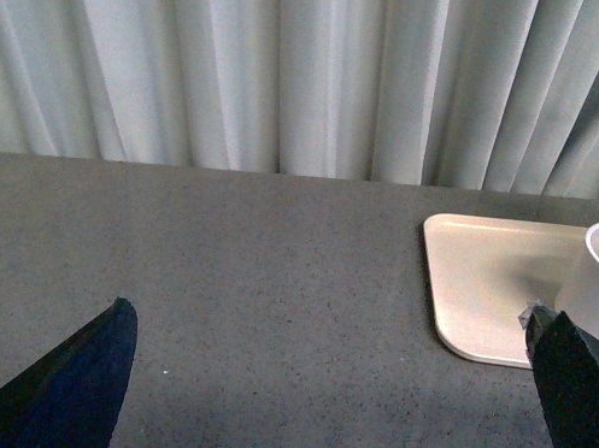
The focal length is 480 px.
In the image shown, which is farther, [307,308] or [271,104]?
[271,104]

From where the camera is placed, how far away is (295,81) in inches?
23.87

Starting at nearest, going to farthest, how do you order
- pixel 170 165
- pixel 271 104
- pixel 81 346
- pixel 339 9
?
pixel 81 346
pixel 339 9
pixel 271 104
pixel 170 165

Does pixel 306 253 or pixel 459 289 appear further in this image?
pixel 306 253

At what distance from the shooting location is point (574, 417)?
0.281 ft

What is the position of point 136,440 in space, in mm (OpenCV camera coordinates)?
(-113, 151, 332)

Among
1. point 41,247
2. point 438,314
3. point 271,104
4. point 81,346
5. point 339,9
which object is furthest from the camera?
point 271,104

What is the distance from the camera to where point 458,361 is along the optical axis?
15.91 inches

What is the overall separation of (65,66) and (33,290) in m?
0.34

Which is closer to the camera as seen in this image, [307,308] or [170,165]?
[307,308]

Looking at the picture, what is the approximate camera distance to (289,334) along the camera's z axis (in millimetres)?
423

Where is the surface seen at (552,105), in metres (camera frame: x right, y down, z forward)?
(0.298, -0.140, 0.570)

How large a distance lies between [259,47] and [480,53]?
10.59 inches

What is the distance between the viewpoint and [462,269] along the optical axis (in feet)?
1.68

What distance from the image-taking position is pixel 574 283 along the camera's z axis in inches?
15.58

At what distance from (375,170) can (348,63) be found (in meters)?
0.15

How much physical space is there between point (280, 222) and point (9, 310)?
11.75 inches

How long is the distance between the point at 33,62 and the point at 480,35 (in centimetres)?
57.5

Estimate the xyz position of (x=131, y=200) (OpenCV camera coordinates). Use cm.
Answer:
(-21.8, -3.1, 61.7)

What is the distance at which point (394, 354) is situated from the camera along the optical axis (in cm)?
40.7

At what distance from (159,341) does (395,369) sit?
7.85 inches

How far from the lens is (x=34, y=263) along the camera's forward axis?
497mm

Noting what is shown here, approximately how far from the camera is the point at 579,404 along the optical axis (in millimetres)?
84
